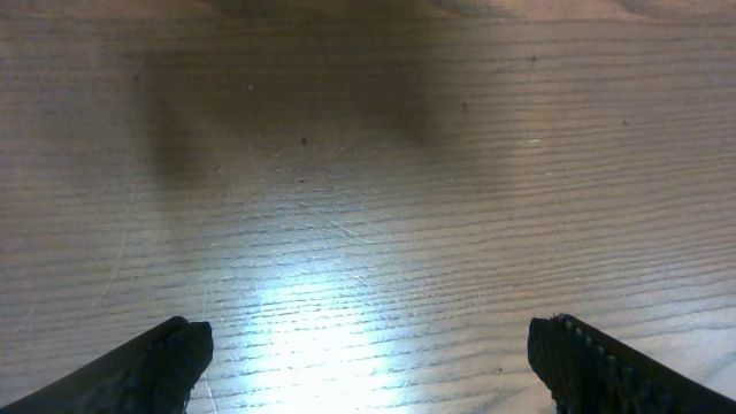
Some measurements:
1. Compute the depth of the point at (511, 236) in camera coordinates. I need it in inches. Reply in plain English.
In this image, the depth of the point at (511, 236) is roughly 6.9 in.
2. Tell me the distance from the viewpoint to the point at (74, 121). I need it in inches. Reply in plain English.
Along the camera's viewing axis, the point at (74, 121) is 5.0 in out.
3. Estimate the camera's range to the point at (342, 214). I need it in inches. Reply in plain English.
In this image, the depth of the point at (342, 214) is roughly 6.1 in.
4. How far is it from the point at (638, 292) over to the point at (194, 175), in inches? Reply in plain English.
The direct distance between the point at (638, 292) and the point at (194, 175) works out to 9.0 in.
